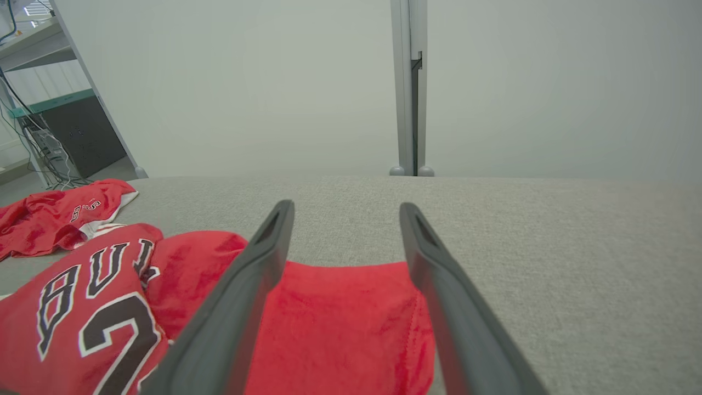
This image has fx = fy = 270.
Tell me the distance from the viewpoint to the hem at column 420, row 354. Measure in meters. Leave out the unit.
0.144
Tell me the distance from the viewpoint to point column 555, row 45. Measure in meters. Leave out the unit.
0.460
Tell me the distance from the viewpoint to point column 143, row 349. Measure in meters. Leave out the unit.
0.151
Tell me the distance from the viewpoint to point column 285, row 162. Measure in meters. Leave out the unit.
0.770
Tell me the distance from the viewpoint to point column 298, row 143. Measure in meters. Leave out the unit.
0.724
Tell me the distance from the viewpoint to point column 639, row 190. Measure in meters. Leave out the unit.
0.286
